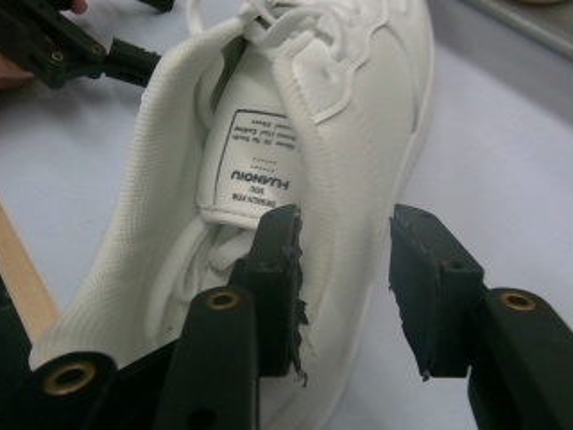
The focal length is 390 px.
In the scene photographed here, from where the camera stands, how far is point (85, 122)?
263 mm

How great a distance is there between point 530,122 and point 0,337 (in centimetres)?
37.0

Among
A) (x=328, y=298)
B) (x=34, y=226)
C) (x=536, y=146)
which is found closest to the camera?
(x=328, y=298)

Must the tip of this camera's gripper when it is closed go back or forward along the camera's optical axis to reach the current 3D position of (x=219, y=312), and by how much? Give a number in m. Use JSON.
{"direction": "back", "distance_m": 0.043}

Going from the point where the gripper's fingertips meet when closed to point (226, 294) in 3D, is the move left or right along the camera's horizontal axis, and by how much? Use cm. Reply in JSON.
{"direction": "left", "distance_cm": 2.7}

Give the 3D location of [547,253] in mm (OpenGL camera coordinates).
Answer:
(122, -18, -173)

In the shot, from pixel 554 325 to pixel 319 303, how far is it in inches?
2.35

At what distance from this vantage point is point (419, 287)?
80mm

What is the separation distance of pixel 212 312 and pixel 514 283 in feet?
0.51

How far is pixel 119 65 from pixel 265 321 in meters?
0.21

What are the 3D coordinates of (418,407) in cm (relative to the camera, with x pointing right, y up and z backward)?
(5.5, -8.1, -15.9)

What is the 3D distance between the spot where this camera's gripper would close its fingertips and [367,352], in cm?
8.3

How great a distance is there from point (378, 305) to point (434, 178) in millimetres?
74

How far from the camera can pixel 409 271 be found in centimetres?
8.6

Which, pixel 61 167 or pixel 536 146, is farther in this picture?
pixel 61 167

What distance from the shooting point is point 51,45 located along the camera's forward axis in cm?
21.3

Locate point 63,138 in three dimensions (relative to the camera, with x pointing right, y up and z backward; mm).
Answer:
(-144, 49, -261)

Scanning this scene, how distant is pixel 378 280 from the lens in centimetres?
18.3

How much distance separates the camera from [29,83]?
11.36 inches

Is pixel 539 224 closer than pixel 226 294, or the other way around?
pixel 226 294

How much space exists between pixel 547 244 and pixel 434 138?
78 millimetres

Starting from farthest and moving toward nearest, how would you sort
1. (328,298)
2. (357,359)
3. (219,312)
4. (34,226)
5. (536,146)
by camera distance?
1. (34,226)
2. (536,146)
3. (357,359)
4. (328,298)
5. (219,312)

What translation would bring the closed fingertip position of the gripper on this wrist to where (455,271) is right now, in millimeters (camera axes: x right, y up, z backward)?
(16, -2, 40)

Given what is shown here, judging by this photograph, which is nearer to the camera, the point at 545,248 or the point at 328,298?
the point at 328,298

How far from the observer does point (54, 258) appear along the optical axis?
225 millimetres

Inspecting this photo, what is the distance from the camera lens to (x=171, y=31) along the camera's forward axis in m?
0.29

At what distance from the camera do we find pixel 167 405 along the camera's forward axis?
51 millimetres
